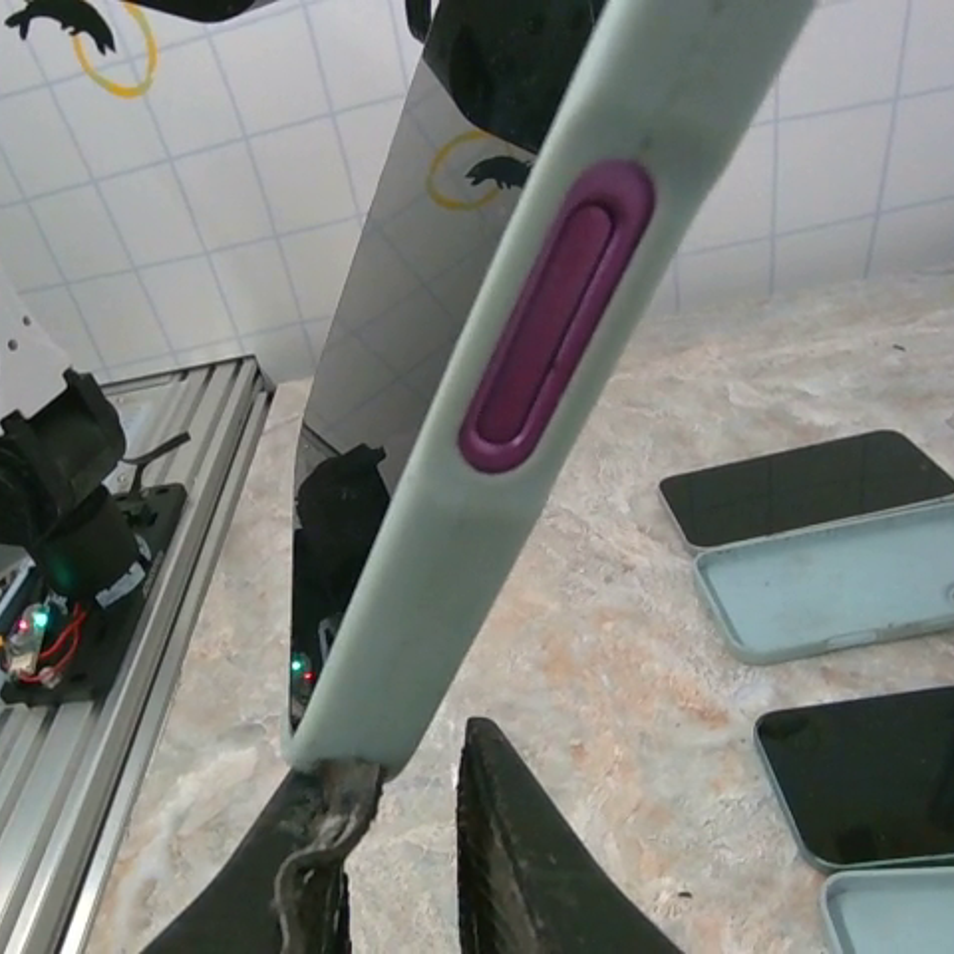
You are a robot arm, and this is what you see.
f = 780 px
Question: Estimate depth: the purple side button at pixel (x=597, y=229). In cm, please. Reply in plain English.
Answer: Along the camera's viewing axis, the purple side button at pixel (x=597, y=229) is 4.8cm out.

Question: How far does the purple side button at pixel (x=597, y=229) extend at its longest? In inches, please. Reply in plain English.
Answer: Lengthwise, the purple side button at pixel (x=597, y=229) comes in at around 0.9in.

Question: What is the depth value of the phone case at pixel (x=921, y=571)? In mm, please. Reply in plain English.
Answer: The phone case at pixel (x=921, y=571) has a depth from the camera of 387mm.

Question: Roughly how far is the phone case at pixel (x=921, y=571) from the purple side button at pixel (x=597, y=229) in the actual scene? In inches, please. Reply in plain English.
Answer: The real-world distance between the phone case at pixel (x=921, y=571) and the purple side button at pixel (x=597, y=229) is approximately 16.8in.

